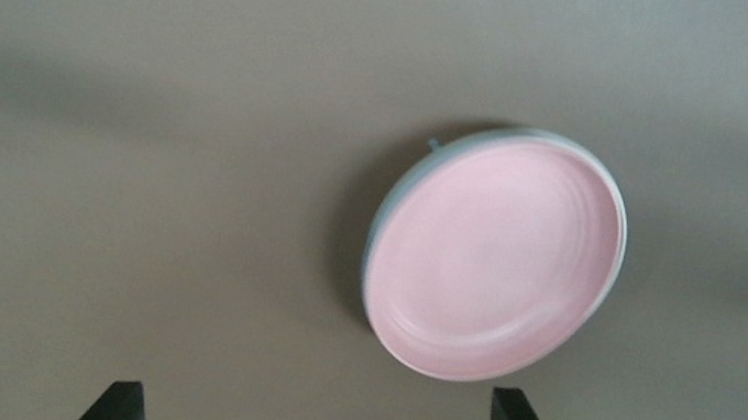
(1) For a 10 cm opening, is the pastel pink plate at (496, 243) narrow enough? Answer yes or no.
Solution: No.
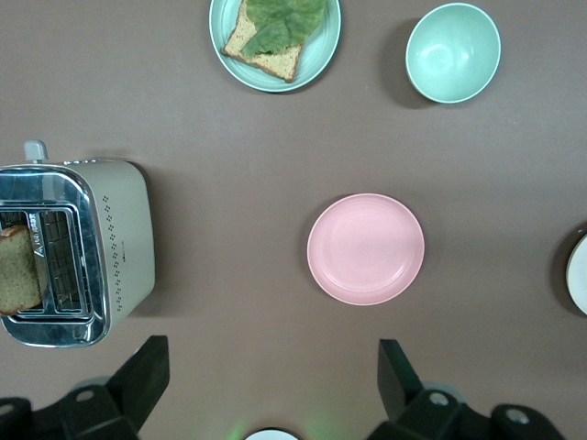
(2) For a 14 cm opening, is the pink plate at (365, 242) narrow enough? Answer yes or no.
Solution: No.
